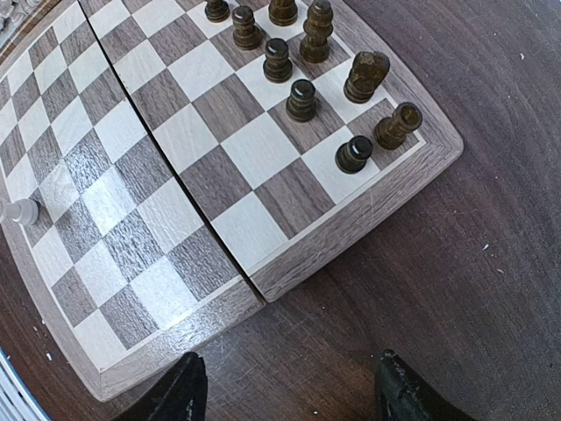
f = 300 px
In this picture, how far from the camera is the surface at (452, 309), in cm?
17.0

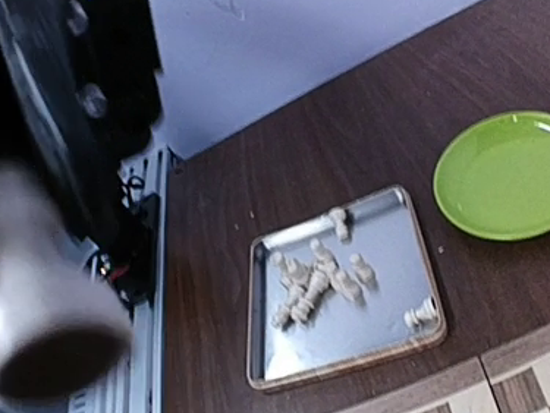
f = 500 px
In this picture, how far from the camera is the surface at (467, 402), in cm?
28.9

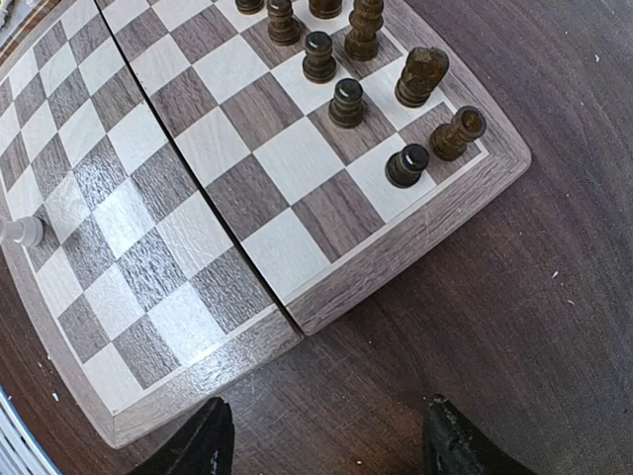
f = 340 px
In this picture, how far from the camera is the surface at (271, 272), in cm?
14.5

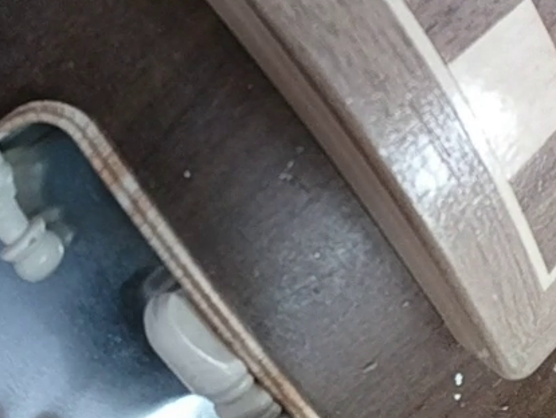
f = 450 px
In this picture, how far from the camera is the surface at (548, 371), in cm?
14.4

